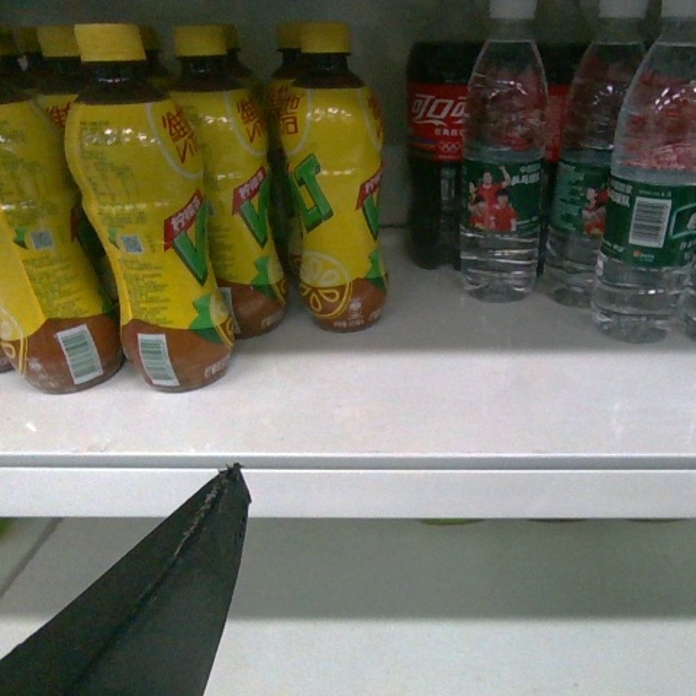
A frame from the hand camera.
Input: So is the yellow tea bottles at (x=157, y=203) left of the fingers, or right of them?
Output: Left, that's it.
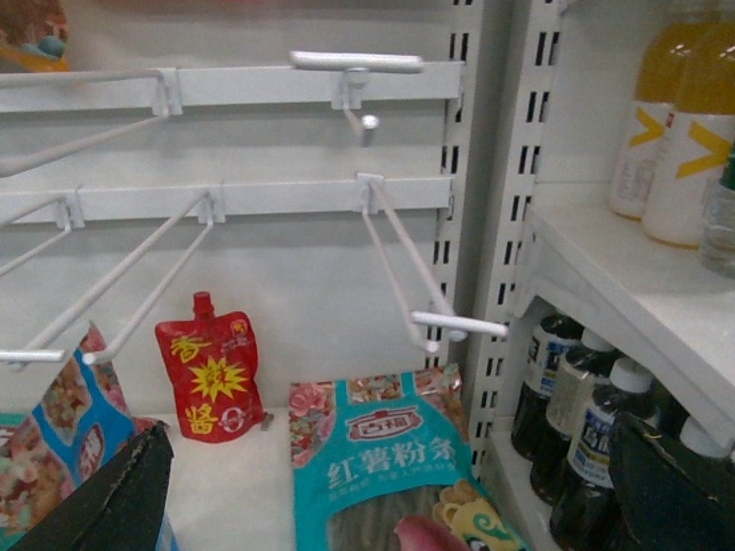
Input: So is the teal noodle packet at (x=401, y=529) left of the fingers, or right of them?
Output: Right, that's it.
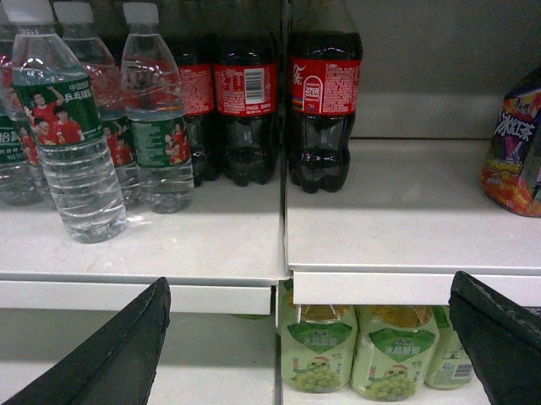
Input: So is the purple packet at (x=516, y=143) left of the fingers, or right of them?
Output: Right, that's it.
